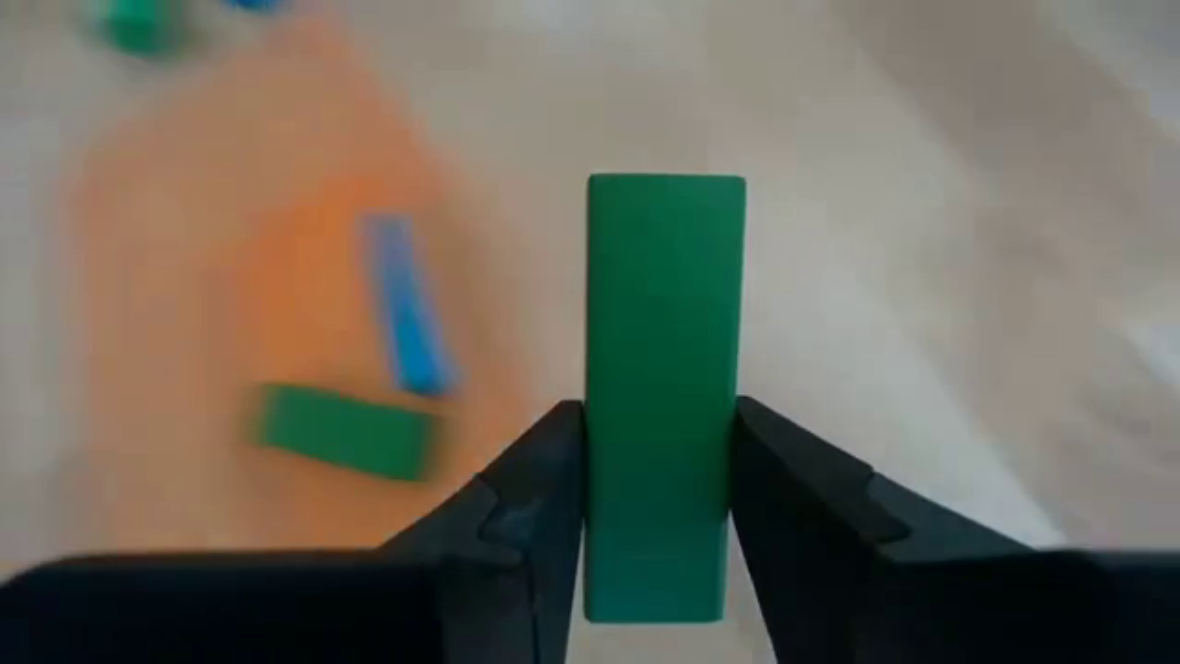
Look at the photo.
Q: Looking at the picture, what's the actual width of the green block located at [666, 218]? No need to be exact.
A: 23mm
Q: Need the green block located at [666, 218]'s length. No need to be exact.
A: 72mm
Q: Checking: how far is the green block located at [666, 218] from my camera right now? No need to be exact.
A: 92mm
